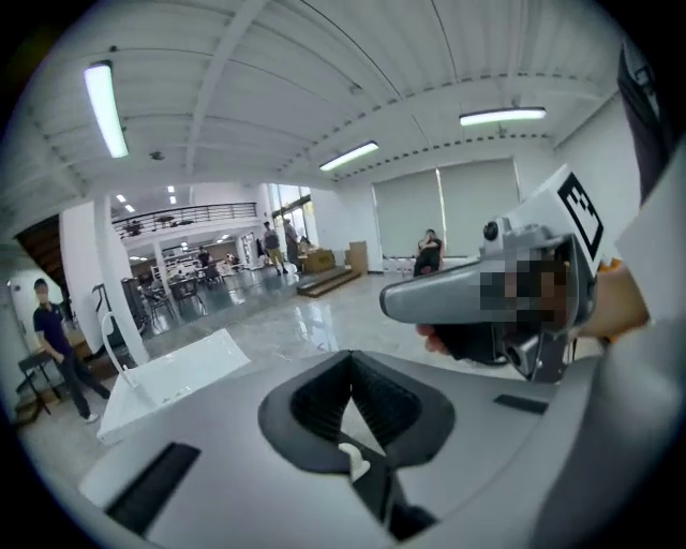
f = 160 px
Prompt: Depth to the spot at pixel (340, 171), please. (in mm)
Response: 3717

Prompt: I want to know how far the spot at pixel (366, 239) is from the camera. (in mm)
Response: 4601

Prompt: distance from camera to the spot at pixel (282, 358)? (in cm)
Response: 166.2

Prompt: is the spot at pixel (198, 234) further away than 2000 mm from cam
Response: Yes.

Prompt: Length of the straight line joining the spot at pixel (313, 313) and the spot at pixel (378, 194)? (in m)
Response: 3.389

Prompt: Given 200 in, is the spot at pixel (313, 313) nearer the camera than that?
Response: Yes.

